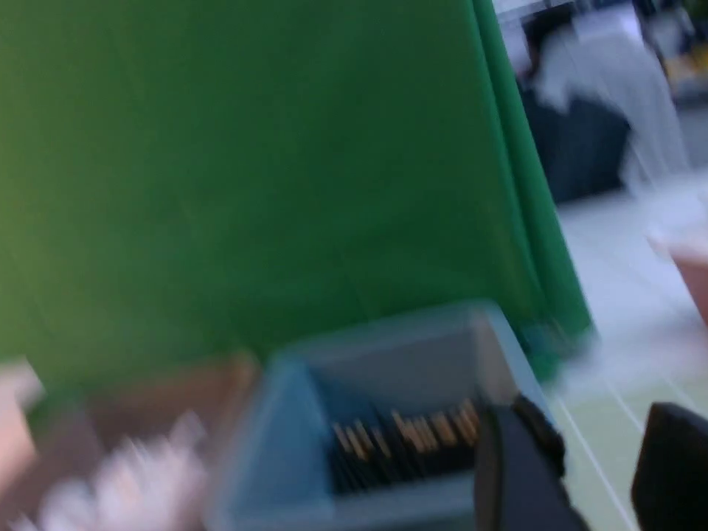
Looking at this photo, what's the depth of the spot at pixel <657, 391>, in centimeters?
I'd say 64.1 cm.
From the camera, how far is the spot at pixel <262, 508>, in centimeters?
Looks like 47.7 cm.
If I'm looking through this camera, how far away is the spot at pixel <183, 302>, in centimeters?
It's about 72.7 cm away.
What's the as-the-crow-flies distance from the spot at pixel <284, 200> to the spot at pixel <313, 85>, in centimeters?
Close to 11.7 cm.
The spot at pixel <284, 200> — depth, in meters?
0.684 m from the camera.
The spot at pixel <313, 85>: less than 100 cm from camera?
yes
